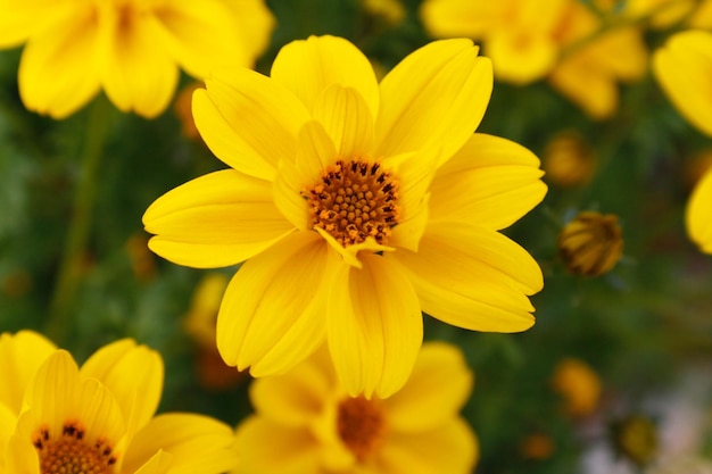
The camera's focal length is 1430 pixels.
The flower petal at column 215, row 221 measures 0.009m across.
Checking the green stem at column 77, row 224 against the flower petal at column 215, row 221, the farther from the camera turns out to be the green stem.
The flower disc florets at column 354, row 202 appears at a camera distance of 0.150m.
